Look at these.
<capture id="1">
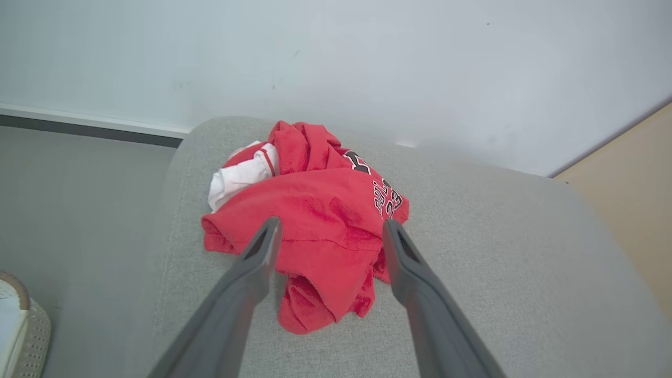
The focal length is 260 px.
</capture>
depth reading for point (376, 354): 0.266 m
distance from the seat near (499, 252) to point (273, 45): 0.531 m
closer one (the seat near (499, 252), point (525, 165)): The seat near (499, 252)
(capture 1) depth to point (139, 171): 0.601 m
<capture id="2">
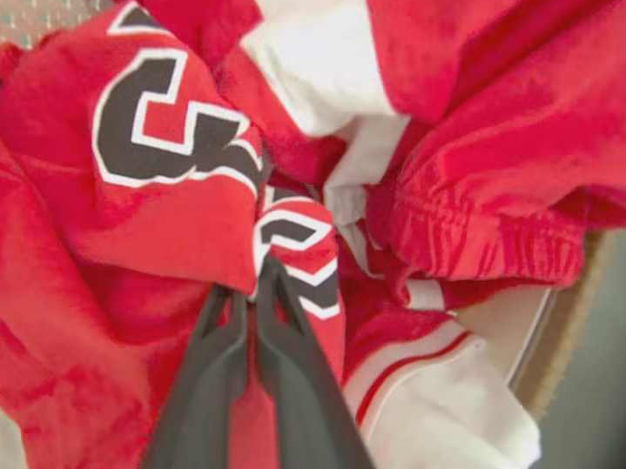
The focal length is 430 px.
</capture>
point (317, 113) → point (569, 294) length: 0.097 m
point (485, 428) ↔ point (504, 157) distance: 0.080 m
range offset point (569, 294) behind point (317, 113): 0.026 m
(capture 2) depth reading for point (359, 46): 0.109 m
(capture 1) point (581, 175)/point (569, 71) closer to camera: Point (569, 71)
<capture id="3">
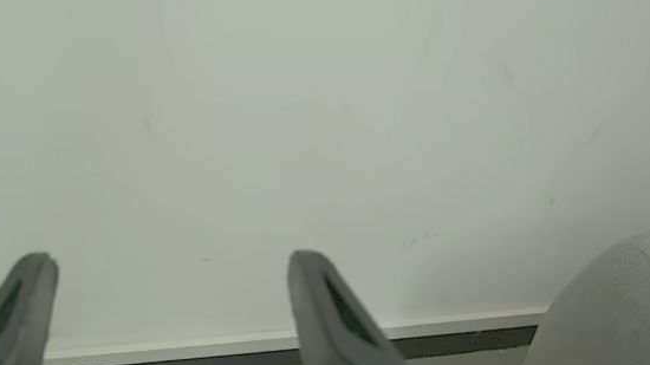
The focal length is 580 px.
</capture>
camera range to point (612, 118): 0.867 m
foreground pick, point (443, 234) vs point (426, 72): Point (426, 72)
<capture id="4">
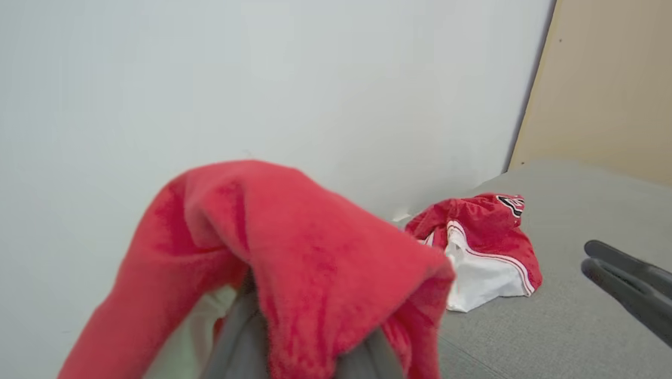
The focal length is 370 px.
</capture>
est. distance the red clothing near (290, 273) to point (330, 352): 0.017 m
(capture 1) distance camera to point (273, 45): 0.479 m
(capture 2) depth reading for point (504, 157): 0.110 m
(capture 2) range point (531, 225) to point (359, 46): 0.064 m
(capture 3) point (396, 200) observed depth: 0.793 m
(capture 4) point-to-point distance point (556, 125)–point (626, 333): 1.153 m
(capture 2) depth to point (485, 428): 0.133 m
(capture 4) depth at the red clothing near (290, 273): 0.074 m
